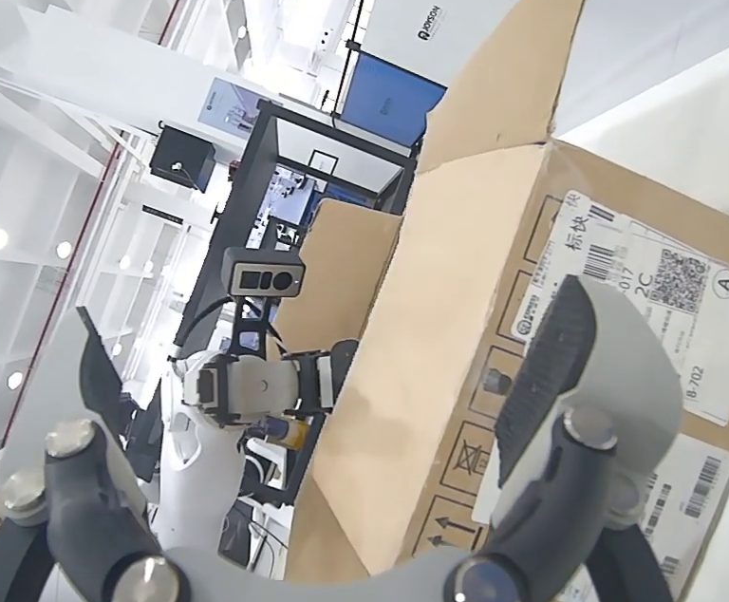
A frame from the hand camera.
**How far away does the point at 524,529 sit from the point where this was shot?**
About 6.8 cm

**Quick one: depth of the point at 725,56?**
About 33.7 cm

**Can you measure the point at 717,98 to the point at 289,115?**
About 81.3 cm

**Could you estimate how far the point at 510,533 is from the camera?**
About 6.9 cm

**Quick one: depth of the point at 717,98?**
About 33.7 cm

**Between the point at 124,519 and the point at 289,115, which is at greater depth?**
The point at 289,115

**Now find how far the point at 124,519 is from the point at 594,133.**
About 56.4 cm

